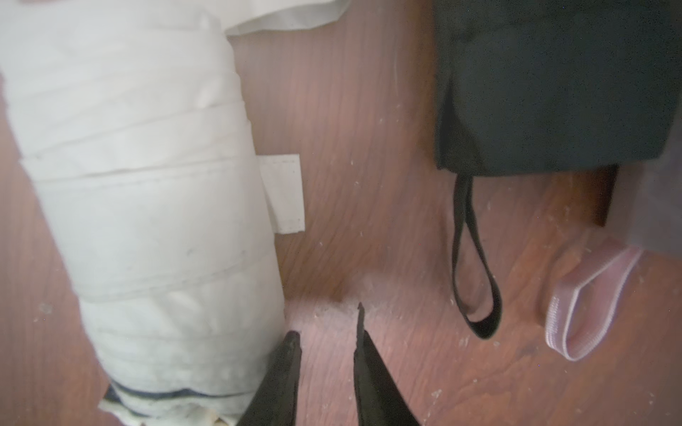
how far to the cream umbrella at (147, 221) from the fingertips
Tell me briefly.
approx 7.6cm

